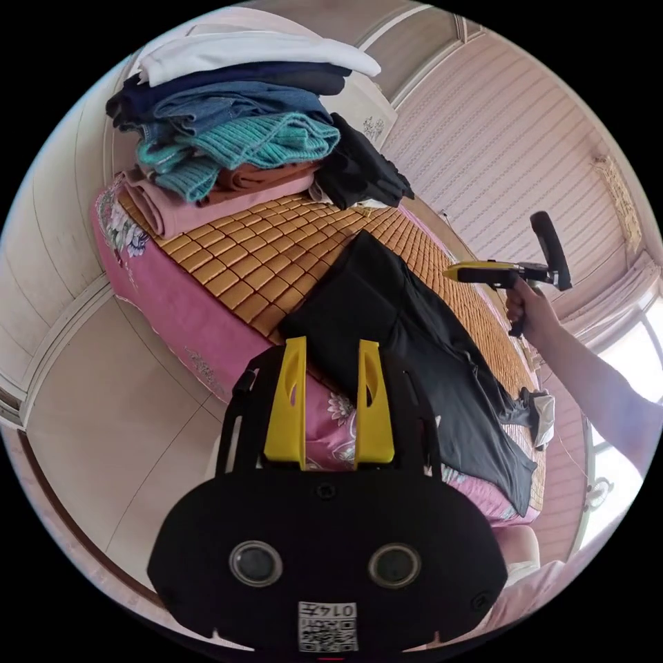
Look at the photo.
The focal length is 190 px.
**Question:** Which is nearer in depth, pixel (202,397) or pixel (328,233)?
**Answer:** pixel (328,233)

**Question:** Is pixel (494,236) at a shallower depth than pixel (331,294)?
**Answer:** no

**Question:** Is pixel (371,431) further away from the camera than pixel (169,308)?
**Answer:** no

**Question:** need distance pixel (335,208) to pixel (169,308)
Round it.
**Answer:** approximately 19 inches

**Question:** Estimate the camera's range to pixel (335,208). Round it.
**Answer:** approximately 19 inches

